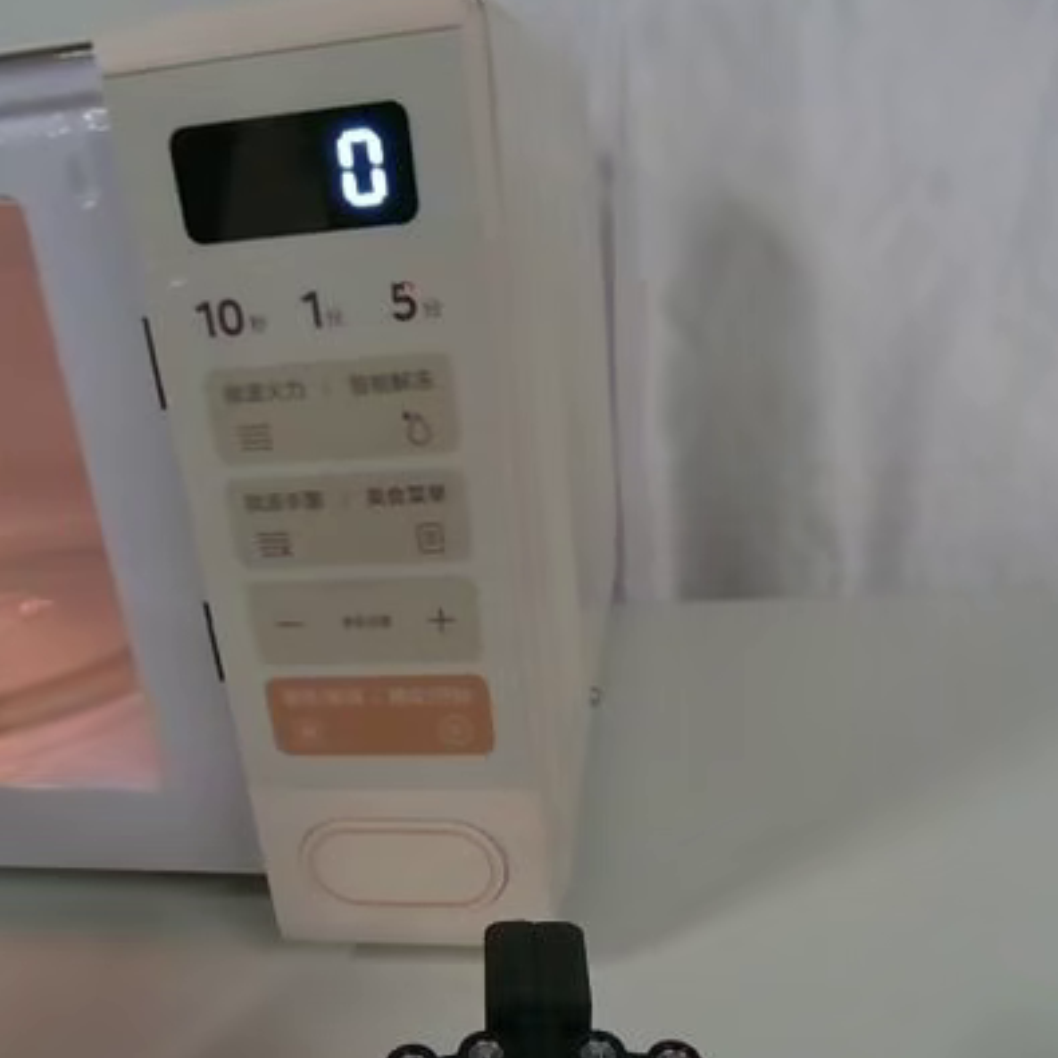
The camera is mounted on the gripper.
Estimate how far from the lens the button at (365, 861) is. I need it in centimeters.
29.0 centimeters
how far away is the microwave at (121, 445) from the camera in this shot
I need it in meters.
0.255 meters
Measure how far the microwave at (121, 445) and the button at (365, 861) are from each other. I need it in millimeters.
128 millimeters
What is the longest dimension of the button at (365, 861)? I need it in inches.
2.2 inches
